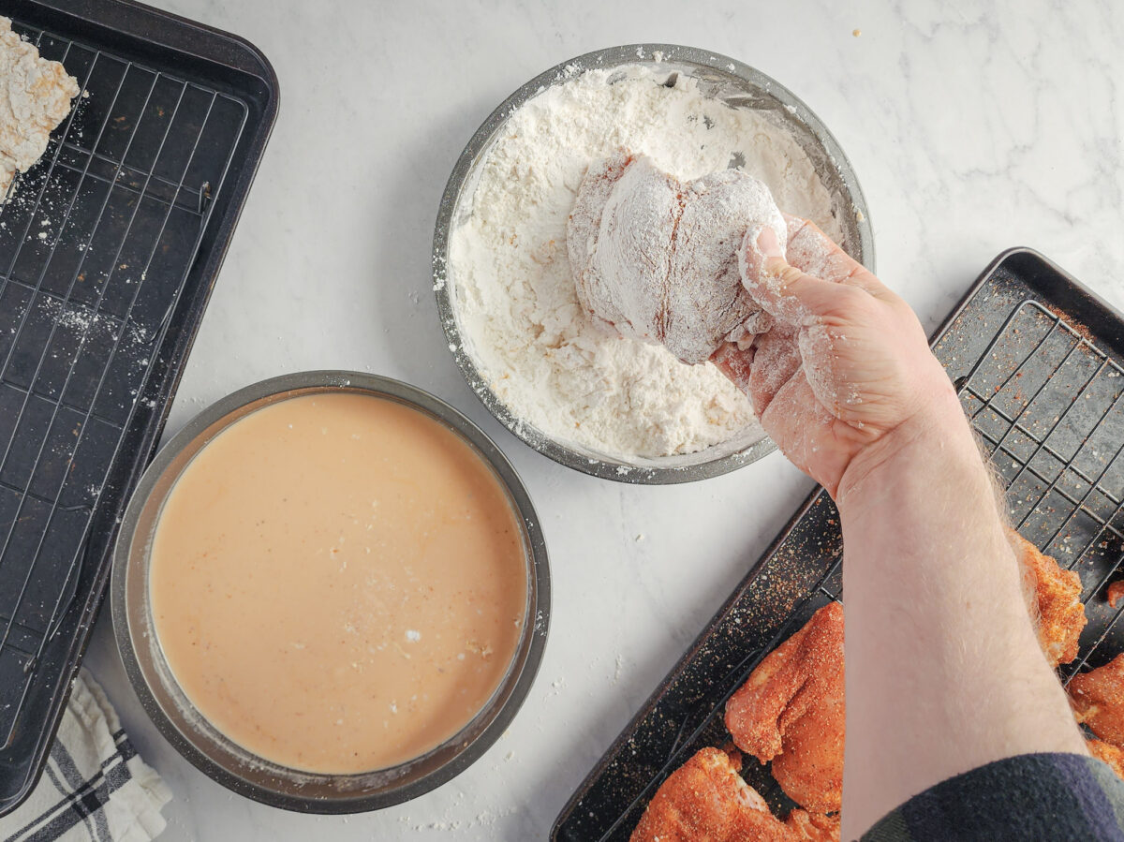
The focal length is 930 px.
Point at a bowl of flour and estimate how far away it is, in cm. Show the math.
Position in the image: (534, 276)
Edges: (540, 452), (696, 51)
Apparent size = √((696 - 540)² + (452 - 51)²) = 430 px
Physical size ≈ 23.5 cm
Distance from the camera = focal length · physical size / apparent size = 930 · 23.5 / 430 = 50.8 cm
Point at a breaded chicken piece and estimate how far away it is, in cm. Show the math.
Position in the image: (798, 713)
Edges: (796, 801), (816, 612)
Apparent size = √((816 - 796)² + (801 - 612)²) = 190 px
Physical size ≈ 10.5 cm
Distance from the camera = focal length · physical size / apparent size = 930 · 10.5 / 190 = 51.4 cm
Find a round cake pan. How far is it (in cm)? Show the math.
Position in the image: (719, 88)
Edges: (527, 442), (746, 67)
Apparent size = √((746 - 527)² + (442 - 67)²) = 434 px
Physical size ≈ 22.9 cm
Distance from the camera = focal length · physical size / apparent size = 930 · 22.9 / 434 = 49.1 cm
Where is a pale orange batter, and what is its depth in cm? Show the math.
Position in the image: (339, 582)
Edges: (272, 406), (404, 760)
Apparent size = √((404 - 272)² + (760 - 406)²) = 378 px
Physical size ≈ 20.2 cm
Distance from the camera = focal length · physical size / apparent size = 930 · 20.2 / 378 = 49.7 cm
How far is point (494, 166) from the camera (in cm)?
50.0
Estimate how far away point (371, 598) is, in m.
0.499
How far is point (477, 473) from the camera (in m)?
0.502
